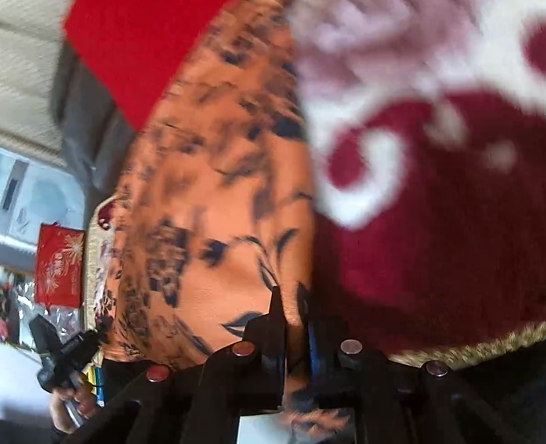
How far is the point at 301,289 from me, looking through this camera?
A) 10.7 centimetres
B) 23.1 centimetres
A
Could you estimate how far the point at 61,276 is from the camera?
A) 397.5 centimetres
B) 862.0 centimetres
C) 84.5 centimetres
D) 183.3 centimetres
C
If you stretched a string from the point at 135,95 straight to the point at 111,47, how long would it be?
A) 26.4 centimetres
B) 7.0 centimetres
C) 13.6 centimetres
D) 51.4 centimetres
C
What margin of depth does the point at 111,47 have over the point at 187,3?
A) 5.3 centimetres
B) 37.3 centimetres
C) 10.1 centimetres
D) 19.4 centimetres
C
What's the straight distance from the point at 405,165 over to the point at 89,22?
A) 72.7 centimetres
B) 7.7 centimetres
C) 16.3 centimetres
D) 34.4 centimetres
A
For this image, determine the depth of the point at 89,22.
A) 10.3 centimetres
B) 84.0 centimetres
C) 41.7 centimetres
D) 20.7 centimetres
C
Estimate the camera's range to the point at 135,95.
A) 99.3 centimetres
B) 189.5 centimetres
C) 52.1 centimetres
D) 27.3 centimetres
C
how far away is the point at 405,165 from the camera in this shot
A) 10.0 centimetres
B) 4.7 centimetres
C) 21.4 centimetres
A
